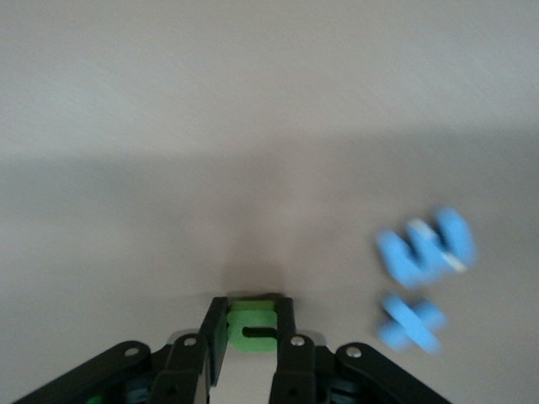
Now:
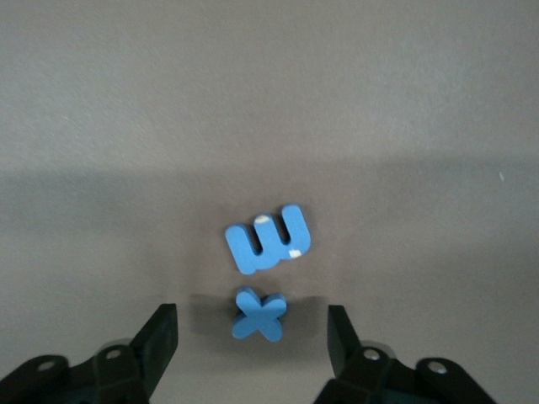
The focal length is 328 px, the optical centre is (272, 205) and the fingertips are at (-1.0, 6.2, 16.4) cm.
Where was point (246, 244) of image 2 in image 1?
[406, 256]
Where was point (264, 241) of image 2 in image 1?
[427, 254]
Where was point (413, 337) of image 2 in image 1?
out of view
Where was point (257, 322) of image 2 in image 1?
[415, 334]
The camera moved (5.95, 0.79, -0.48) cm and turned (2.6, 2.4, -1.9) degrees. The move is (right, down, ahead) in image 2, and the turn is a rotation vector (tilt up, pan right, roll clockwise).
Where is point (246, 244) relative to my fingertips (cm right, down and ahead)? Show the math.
Match in image 1: (406, 256)
Lens distortion: small
With the camera's turn undone = (406, 256) rotated by (-2.6, -2.4, 1.9) degrees = (389, 275)
Shift in x = 389 - 246 = 143 px
Pixels from centre = 389 - 272 = 117 px
Depth = (focal length · move right - pixels from centre · move ahead) / shift = (328 · 5.95 - 117 · (-0.48)) / 143 = (1951.6 - (-56.16)) / 143 = 2007.76 / 143 = 14.0 cm
Right of the camera = (x - centre x) · depth / focal length = (246 - 272) · 14.0 / 328 = -1.1 cm
Down from the camera = (y - centre y) · depth / focal length = (244 - 205) · 14.0 / 328 = 1.7 cm
From the fingertips = (right, down, depth) - fingertips = (-1.1, 1.7, 14.0) - (-1.0, 6.2, 16.4) = (-0.1, -4.5, -2.4) cm
Between the fingers? no
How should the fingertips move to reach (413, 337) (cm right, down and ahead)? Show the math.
Match in image 1: out of view, so can't triangulate
Estimated depth ≈ 16.3 cm
Right of the camera ≈ 7.1 cm
Down from the camera ≈ 6.7 cm
From the fingertips = (right, down, depth) - fingertips = (7.1, 6.7, 16.3) - (-1.0, 6.2, 16.4) = (8.1, 0.5, -0.1) cm
Between the fingers? no
